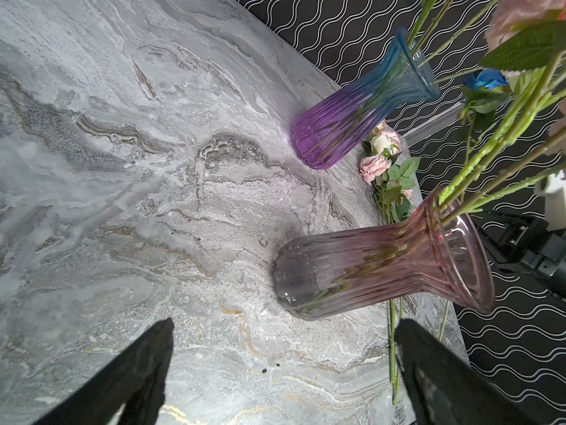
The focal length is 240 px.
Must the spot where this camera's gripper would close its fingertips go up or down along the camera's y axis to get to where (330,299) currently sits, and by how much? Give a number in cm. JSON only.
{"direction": "down", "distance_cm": 4.1}

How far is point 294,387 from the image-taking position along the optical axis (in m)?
0.292

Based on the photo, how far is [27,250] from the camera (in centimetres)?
19.1

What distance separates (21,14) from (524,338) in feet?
3.315

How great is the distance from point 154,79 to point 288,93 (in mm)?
265

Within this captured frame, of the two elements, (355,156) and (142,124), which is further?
(355,156)

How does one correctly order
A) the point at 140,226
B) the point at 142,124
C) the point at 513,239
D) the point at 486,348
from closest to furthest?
the point at 140,226 < the point at 142,124 < the point at 513,239 < the point at 486,348

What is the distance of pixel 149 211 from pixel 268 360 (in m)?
0.206

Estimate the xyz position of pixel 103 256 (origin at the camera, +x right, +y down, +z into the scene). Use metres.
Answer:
(-0.162, 0.037, 0.219)

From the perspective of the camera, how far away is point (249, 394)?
0.850 ft

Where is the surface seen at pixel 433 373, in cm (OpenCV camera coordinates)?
(4.8, 4.7, 7.6)

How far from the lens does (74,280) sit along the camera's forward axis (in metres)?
0.202

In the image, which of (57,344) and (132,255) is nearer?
(57,344)

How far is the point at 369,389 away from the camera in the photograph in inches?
14.32

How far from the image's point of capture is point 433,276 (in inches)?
7.02

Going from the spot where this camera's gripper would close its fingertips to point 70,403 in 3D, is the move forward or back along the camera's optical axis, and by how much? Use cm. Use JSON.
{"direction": "back", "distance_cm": 3.8}

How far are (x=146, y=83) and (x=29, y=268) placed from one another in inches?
8.75

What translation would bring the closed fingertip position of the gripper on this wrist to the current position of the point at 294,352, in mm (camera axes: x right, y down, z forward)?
(13, 118, 209)

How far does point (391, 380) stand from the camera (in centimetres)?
39.8

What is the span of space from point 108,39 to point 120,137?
12.6 cm

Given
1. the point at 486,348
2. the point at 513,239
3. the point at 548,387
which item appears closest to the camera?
the point at 513,239

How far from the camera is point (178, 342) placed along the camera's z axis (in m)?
0.234

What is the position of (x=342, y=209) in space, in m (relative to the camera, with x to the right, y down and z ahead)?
(0.120, -0.008, 0.472)

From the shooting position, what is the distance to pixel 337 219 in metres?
0.451

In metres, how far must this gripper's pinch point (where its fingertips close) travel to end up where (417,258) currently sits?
0.136

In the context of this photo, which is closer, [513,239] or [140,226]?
[140,226]

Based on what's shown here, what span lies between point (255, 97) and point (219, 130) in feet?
0.378
